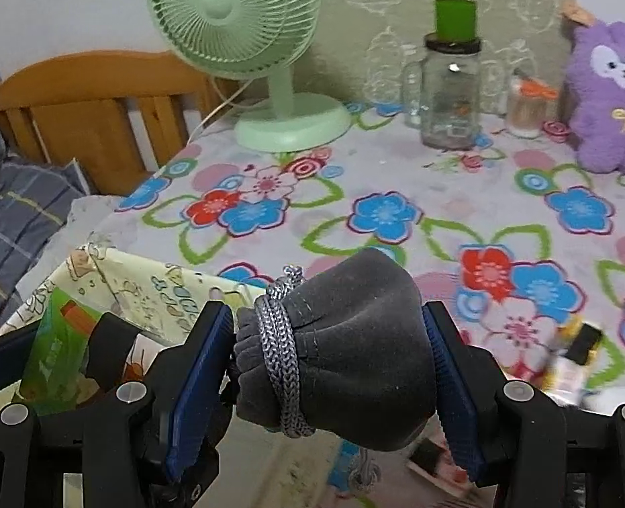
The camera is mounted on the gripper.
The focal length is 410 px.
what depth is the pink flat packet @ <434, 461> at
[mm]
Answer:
217 mm
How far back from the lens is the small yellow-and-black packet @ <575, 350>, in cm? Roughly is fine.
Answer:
21 cm
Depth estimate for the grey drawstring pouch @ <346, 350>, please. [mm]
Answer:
100 mm
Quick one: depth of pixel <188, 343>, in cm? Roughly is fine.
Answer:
10 cm
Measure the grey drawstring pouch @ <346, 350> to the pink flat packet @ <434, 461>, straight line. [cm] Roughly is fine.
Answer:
17 cm
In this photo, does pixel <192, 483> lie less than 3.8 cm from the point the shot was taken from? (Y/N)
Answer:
N
